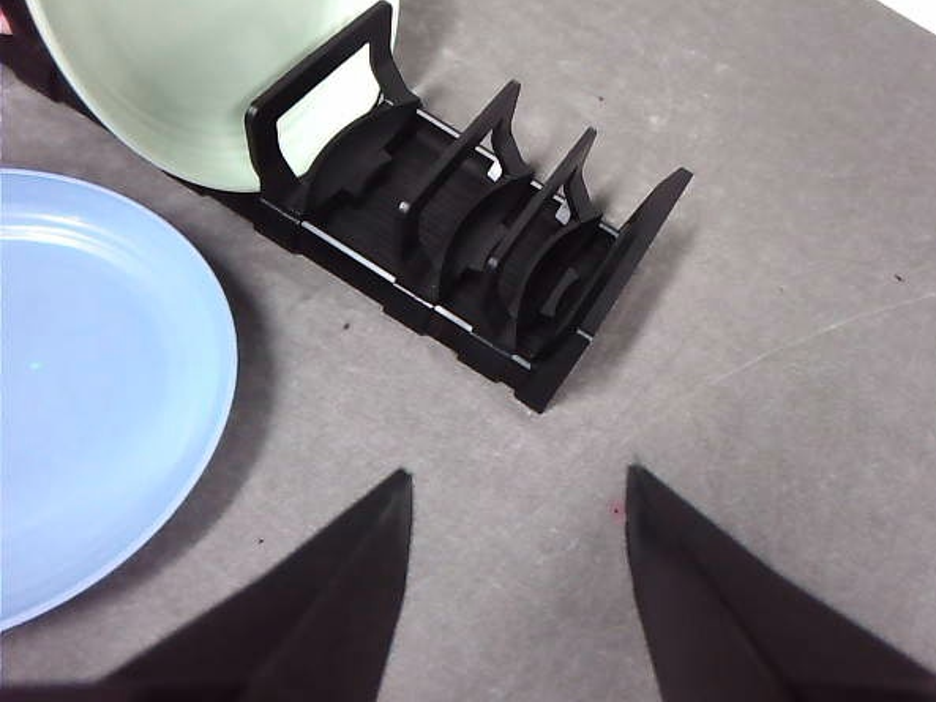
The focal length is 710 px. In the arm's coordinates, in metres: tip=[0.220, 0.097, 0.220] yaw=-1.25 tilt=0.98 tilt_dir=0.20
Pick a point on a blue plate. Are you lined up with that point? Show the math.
Blue plate: pixel (95, 404)
Going straight down, the gripper lands at: (419, 668)
Gap right in the image: about -0.144 m
Gap up in the image: about 0.091 m
Image right, in the arm's axes = (cos(yaw), sin(yaw)) = (cos(-1.25), sin(-1.25)) = (0.315, -0.949)
Image up, in the arm's axes = (-sin(yaw), cos(yaw)) = (0.949, 0.315)
Move = gap right * image right + gap up * image up = -0.144 * (0.315, -0.949) + 0.091 * (0.949, 0.315) = (0.041, 0.165) m
Goal = tip + move = (0.220, 0.097) + (0.041, 0.165) = (0.261, 0.262) m
Length of the move = sqrt(0.041^2 + 0.165^2) = 0.170 m
Lined up (within 0.02 m)? 0.170 >= 0.02, so no
